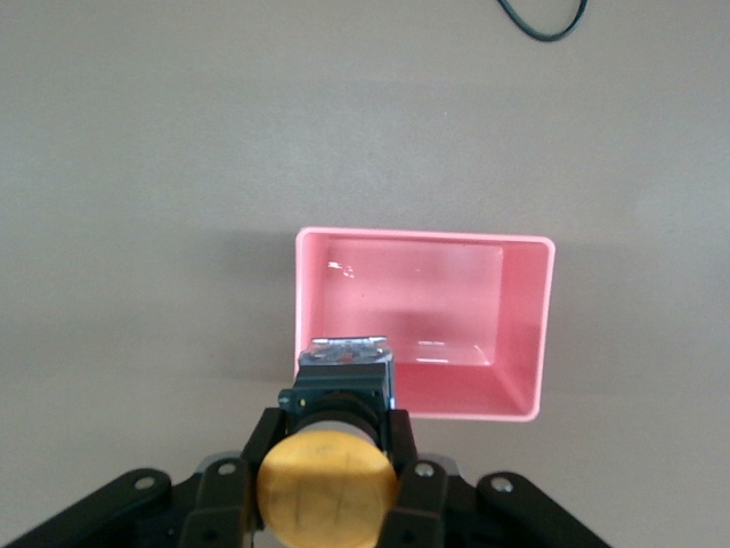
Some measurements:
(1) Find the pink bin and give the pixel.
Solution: (519, 331)
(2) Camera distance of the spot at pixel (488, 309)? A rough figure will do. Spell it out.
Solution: Thirty-two centimetres
